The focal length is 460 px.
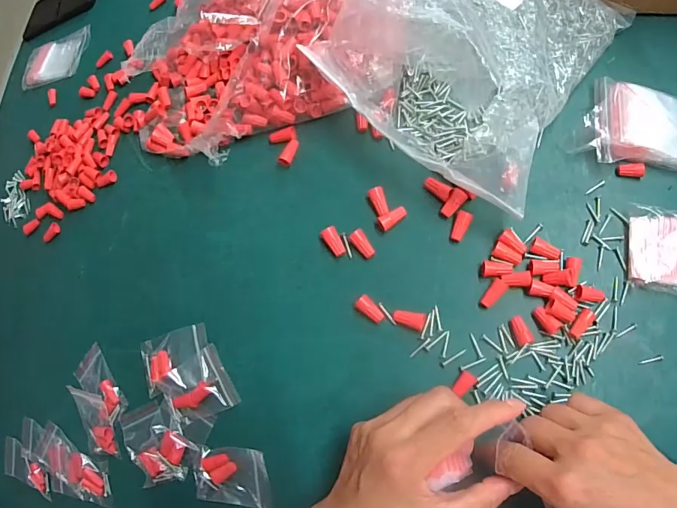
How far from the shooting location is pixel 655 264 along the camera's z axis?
0.946 ft

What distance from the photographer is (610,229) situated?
1.020ft

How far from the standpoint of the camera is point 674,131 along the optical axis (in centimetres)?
30.3

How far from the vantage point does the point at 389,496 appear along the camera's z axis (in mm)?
232

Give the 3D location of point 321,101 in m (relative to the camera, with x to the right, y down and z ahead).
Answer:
(-0.018, -0.129, 0.382)

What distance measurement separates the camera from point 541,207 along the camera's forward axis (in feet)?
1.09

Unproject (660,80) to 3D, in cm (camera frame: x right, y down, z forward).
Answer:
(29.2, -16.4, 33.0)

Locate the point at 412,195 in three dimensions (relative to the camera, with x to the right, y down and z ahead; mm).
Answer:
(57, -46, 353)

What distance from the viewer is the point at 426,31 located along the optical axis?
0.36m

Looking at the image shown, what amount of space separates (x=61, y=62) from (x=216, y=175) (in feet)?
1.10

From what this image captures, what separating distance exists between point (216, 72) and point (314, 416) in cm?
32.1

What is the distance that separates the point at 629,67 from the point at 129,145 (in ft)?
1.64

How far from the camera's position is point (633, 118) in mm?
309

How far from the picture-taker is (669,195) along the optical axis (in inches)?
12.03

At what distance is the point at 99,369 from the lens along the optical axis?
379 millimetres
